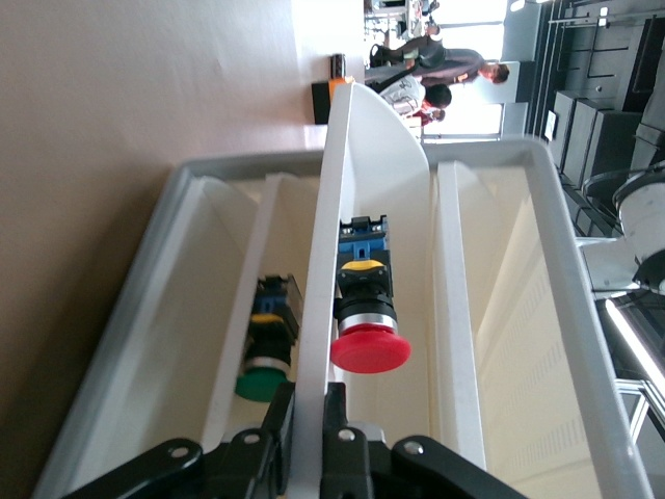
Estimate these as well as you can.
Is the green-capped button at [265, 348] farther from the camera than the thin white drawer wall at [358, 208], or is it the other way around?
thin white drawer wall
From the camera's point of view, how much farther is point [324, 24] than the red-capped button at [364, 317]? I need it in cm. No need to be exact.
65
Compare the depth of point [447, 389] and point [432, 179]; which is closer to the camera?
point [447, 389]
